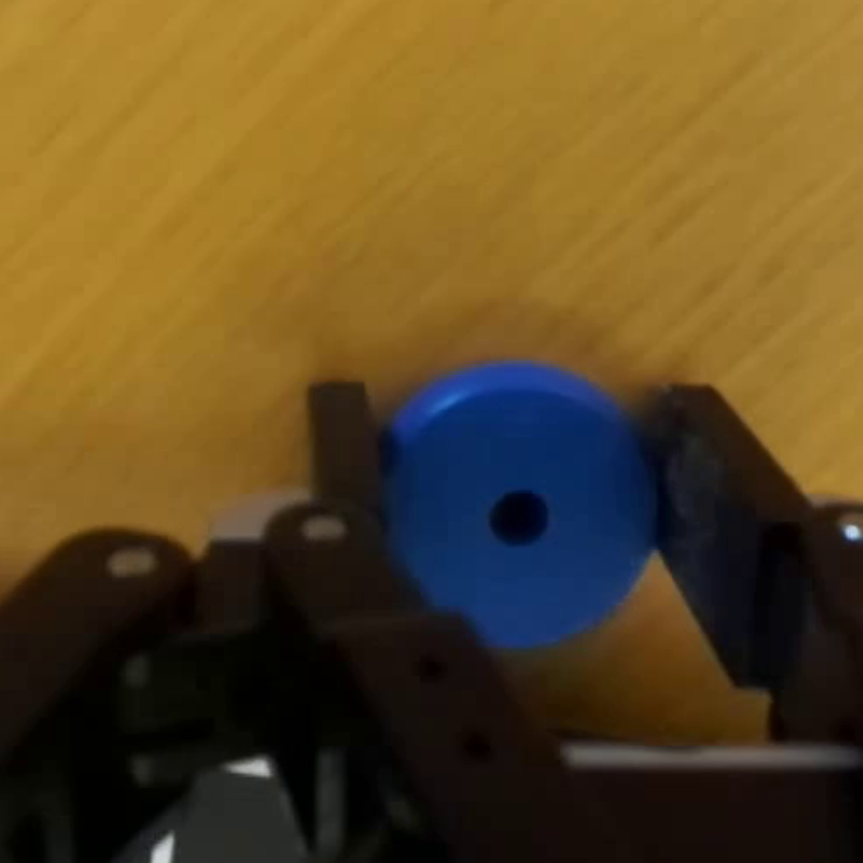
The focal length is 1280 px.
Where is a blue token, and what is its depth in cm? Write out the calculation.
Pixel: (517, 499)
Edge pixels: (513, 362), (526, 647)
Size in pixels = sqrt((526 - 513)^2 + (647 - 362)^2) = 285 px
Physical size: about 3.8 cm
Depth = focal length * physical size / size in pixels = 1280 * 3.8 / 285 = 17.1 cm
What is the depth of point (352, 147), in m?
0.162
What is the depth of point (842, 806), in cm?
9.1
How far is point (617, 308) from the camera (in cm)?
16.8
